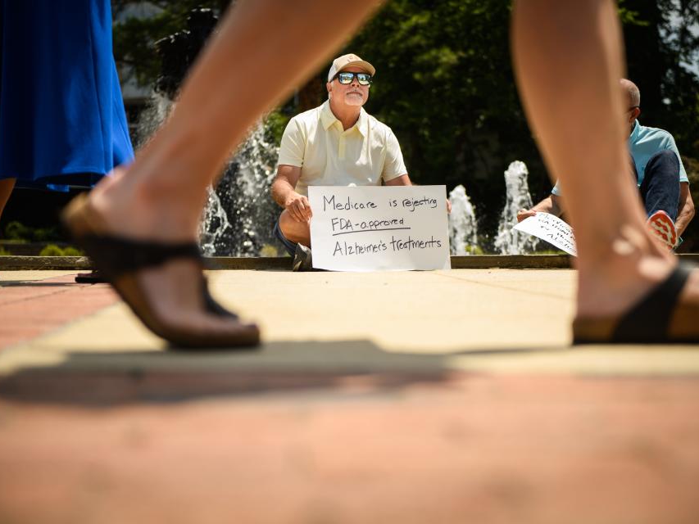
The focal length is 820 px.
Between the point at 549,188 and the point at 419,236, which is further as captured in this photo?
the point at 549,188

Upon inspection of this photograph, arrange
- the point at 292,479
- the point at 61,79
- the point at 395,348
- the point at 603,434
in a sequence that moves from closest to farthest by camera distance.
the point at 292,479, the point at 603,434, the point at 395,348, the point at 61,79

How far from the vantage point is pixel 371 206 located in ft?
17.2

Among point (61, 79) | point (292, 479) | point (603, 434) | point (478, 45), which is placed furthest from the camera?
point (478, 45)

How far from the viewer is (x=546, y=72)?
1466 millimetres

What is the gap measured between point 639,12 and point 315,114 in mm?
16142

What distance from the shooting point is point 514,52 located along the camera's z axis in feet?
5.15

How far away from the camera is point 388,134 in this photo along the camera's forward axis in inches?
221

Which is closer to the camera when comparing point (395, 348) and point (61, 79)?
point (395, 348)

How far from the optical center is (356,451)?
2.49 ft

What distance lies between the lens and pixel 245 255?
31.3 feet

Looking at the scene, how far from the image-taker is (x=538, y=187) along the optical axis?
19.9 metres

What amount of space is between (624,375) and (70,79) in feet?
8.87

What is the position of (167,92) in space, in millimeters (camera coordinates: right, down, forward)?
(-2265, -2107, 10203)

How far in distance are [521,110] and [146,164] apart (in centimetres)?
1985

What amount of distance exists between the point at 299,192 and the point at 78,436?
15.8ft

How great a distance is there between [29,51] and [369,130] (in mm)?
2681

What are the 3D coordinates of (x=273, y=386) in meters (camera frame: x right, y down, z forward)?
(-0.10, 0.16, 1.02)

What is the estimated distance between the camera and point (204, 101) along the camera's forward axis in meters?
1.32

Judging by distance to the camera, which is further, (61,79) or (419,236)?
(419,236)

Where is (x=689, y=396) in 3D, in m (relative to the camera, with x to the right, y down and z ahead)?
(0.40, 0.16, 0.97)

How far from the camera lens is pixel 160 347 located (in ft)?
4.51

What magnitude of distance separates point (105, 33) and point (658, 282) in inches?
104
